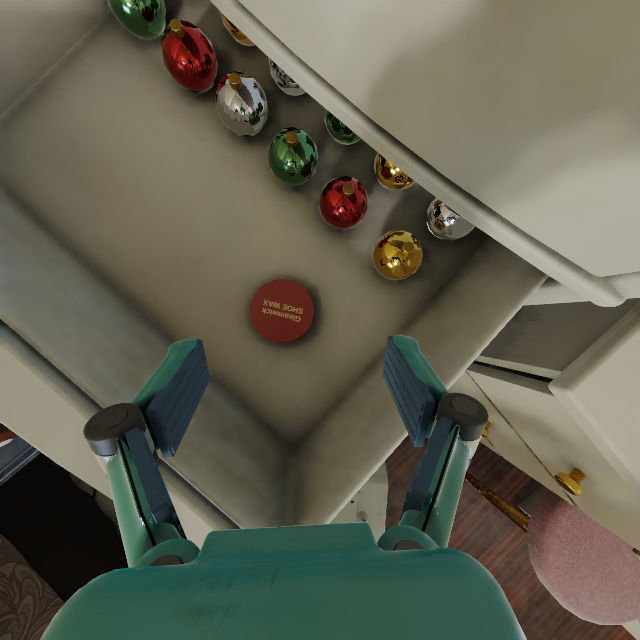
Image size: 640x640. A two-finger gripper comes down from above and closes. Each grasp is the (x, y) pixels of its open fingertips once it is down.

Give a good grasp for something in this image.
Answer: [[266, 346], [299, 276]]

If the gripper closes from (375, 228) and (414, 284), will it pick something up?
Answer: Yes

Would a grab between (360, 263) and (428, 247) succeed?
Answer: Yes

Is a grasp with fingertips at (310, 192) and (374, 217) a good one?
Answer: Yes

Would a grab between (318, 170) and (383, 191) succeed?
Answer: No

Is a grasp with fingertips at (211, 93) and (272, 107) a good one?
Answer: Yes

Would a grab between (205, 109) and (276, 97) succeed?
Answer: Yes

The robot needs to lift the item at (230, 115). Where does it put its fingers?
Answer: [[207, 114], [276, 98]]

